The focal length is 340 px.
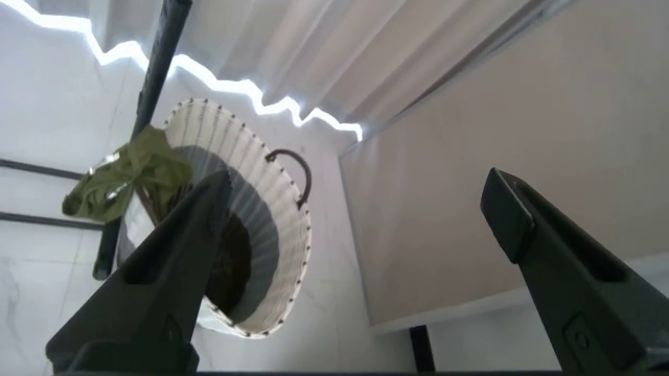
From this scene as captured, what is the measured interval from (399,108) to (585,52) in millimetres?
794

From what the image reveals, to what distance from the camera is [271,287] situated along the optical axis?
796 millimetres

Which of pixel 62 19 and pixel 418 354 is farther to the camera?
pixel 418 354

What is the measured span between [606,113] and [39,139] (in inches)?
62.32

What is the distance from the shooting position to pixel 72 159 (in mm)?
965

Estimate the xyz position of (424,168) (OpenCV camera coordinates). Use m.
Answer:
(0.357, -0.075, 1.317)

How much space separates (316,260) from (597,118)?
1.010m

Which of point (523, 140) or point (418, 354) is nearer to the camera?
point (523, 140)

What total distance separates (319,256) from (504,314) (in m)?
0.685

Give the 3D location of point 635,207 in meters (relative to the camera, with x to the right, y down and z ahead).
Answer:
(0.748, 0.048, 0.827)

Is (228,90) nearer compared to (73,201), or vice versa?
(73,201)

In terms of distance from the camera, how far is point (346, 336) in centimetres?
124.9

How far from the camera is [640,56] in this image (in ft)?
2.909

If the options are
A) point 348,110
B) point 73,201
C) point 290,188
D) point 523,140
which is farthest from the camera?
point 348,110

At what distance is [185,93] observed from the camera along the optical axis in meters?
1.302

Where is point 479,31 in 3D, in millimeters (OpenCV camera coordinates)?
(587, -629, 1349)

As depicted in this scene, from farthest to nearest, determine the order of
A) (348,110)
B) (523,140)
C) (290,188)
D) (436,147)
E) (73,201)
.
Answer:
(348,110)
(436,147)
(523,140)
(290,188)
(73,201)

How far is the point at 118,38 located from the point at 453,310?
146.9 cm

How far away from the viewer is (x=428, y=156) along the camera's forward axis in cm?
132.5

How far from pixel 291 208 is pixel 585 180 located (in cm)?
80.5

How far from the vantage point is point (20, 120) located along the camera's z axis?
36.72 inches

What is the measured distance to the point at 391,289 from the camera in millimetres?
1298

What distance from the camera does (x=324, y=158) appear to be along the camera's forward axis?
5.344 feet
